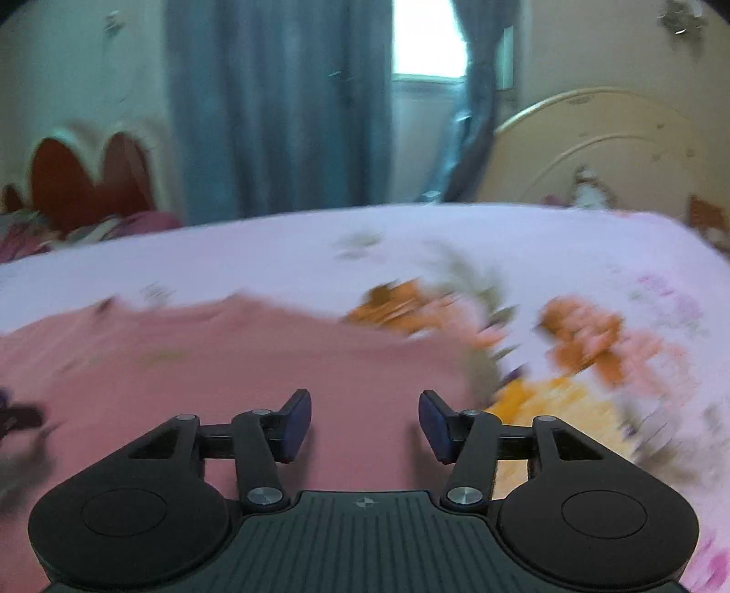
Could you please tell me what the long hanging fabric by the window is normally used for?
Curtains are normally used to block light and give privacy at a window.

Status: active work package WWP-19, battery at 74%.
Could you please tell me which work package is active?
WWP-19

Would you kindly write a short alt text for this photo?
A pink cloth lies spread out on a bed with a floral sheet, with a black gripper in the foreground.

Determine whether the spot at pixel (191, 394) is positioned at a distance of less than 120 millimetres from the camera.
No

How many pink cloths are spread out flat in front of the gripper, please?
There is one pink cloth spread out in front of the gripper.

